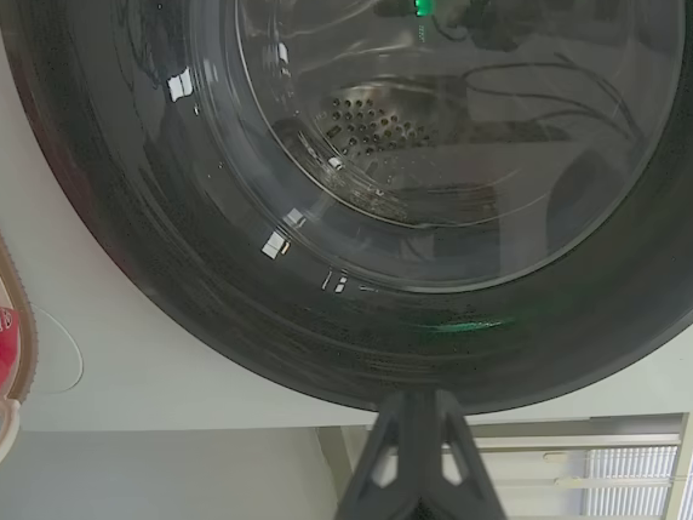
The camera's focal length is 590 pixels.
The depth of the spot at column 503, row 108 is 18 in.
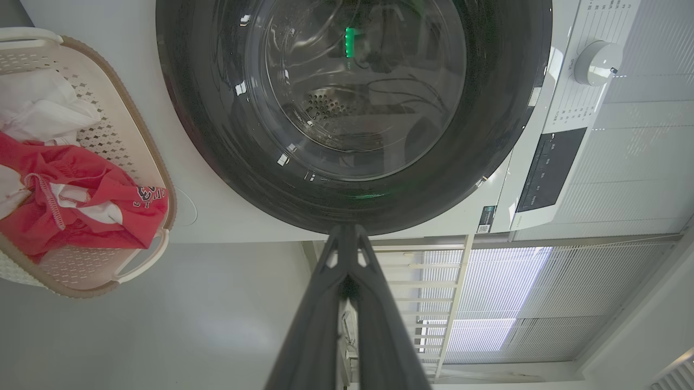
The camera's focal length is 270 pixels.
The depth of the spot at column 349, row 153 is 19 in.
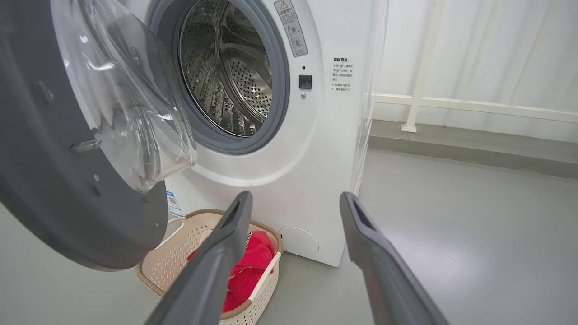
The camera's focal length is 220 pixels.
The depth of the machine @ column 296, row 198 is 21 in.
